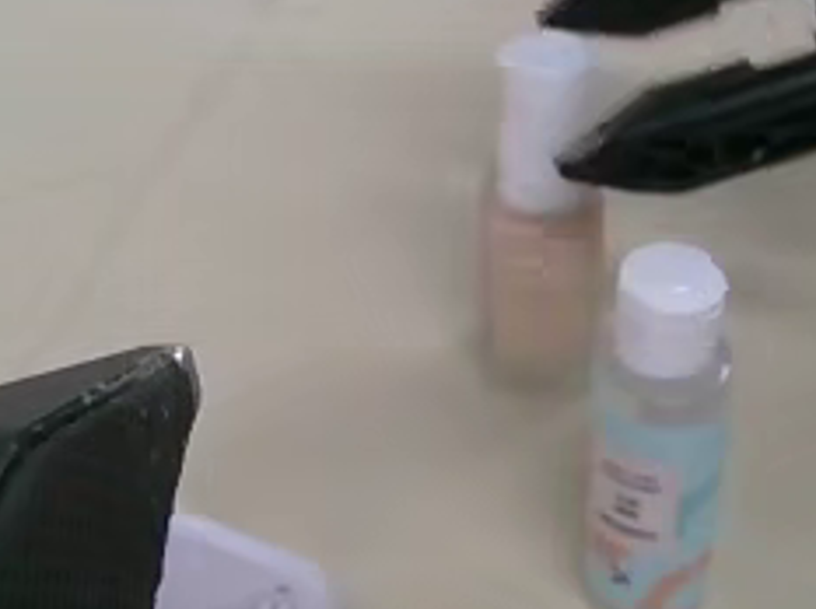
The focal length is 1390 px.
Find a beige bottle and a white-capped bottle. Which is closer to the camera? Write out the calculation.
Beige bottle: pixel (537, 218), depth ≈ 37.0 cm
White-capped bottle: pixel (663, 358), depth ≈ 29.5 cm
Comparison: 29.5 < 37.0
Answer: white-capped bottle
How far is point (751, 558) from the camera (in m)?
0.362
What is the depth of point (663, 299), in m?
0.290
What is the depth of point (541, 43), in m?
0.362
